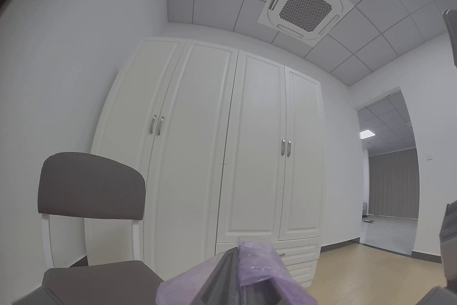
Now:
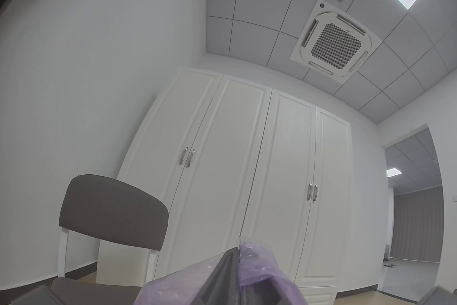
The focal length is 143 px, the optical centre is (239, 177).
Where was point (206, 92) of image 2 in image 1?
[170, 59]
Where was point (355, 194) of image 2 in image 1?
[330, 152]
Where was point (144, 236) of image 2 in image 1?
[123, 207]
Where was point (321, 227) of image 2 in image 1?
[298, 181]
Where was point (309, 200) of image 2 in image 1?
[283, 155]
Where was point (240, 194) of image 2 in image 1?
[214, 154]
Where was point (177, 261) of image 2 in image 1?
[162, 231]
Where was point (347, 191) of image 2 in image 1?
[320, 146]
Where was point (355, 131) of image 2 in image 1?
[327, 92]
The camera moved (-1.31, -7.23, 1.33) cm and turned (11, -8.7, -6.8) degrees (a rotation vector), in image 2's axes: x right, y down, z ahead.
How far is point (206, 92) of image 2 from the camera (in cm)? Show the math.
In image 1: (170, 59)
Lens distortion: too large to triangulate
Depth ~ 91.2 cm
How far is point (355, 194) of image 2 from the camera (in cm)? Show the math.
In image 1: (330, 152)
Lens distortion: too large to triangulate
Depth ~ 154.5 cm
